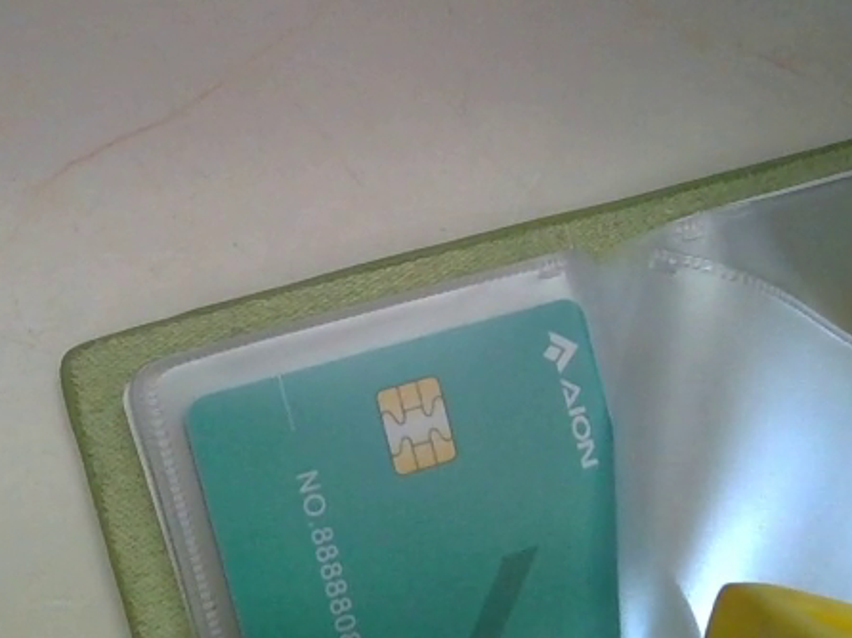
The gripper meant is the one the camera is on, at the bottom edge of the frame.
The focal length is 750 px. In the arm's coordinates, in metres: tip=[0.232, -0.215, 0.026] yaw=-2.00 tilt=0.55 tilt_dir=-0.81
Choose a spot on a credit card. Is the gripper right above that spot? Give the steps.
Credit card: pixel (430, 577)
Where the gripper would land: (328, 626)
Gap right in the image ~ 0.013 m
Gap up in the image ~ 0.006 m
Image right, in the arm's axes = (cos(yaw), sin(yaw)) = (cos(-2.00), sin(-2.00)) = (-0.416, -0.909)
Image up, in the arm's axes = (-sin(yaw), cos(yaw)) = (0.909, -0.416)
Move = gap right * image right + gap up * image up = 0.013 * (-0.416, -0.909) + 0.006 * (0.909, -0.416) = (0.000, -0.014) m
Target = tip + move = (0.232, -0.215) + (0.000, -0.014) = (0.232, -0.229) m
Length of the move = sqrt(0.000**2 + (-0.014)**2) = 0.014 m
Lined up (within 0.02 m)? 0.014 < 0.02, so yes
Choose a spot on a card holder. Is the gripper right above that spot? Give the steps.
Card holder: pixel (111, 505)
Where the gripper would land: (328, 626)
Gap right in the image ~ -0.027 m
Gap up in the image ~ 0.015 m
Image right, in the arm's axes = (cos(yaw), sin(yaw)) = (cos(-2.00), sin(-2.00)) = (-0.416, -0.909)
Image up, in the arm's axes = (-sin(yaw), cos(yaw)) = (0.909, -0.416)
Move = gap right * image right + gap up * image up = -0.027 * (-0.416, -0.909) + 0.015 * (0.909, -0.416) = (0.025, 0.018) m
Target = tip + move = (0.232, -0.215) + (0.025, 0.018) = (0.257, -0.197) m
Length of the move = sqrt(0.025**2 + 0.018**2) = 0.031 m
Lined up (within 0.02 m)? 0.031 >= 0.02, so no
